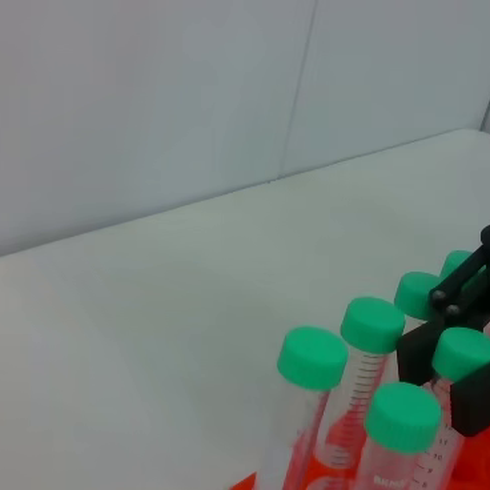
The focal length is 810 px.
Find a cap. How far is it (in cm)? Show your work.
Pixel: (466, 352)
Endpoints: (433, 365), (489, 337)
Size in pixels = sqrt((489 - 433)**2 + (365 - 337)**2) = 63 px
Actual size ~ 2.0 cm
Distance from the camera = focal length * actual size / size in pixels = 810 * 2.0 / 63 = 25.7 cm
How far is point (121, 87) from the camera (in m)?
0.50
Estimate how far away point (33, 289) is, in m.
0.46
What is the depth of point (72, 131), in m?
0.49
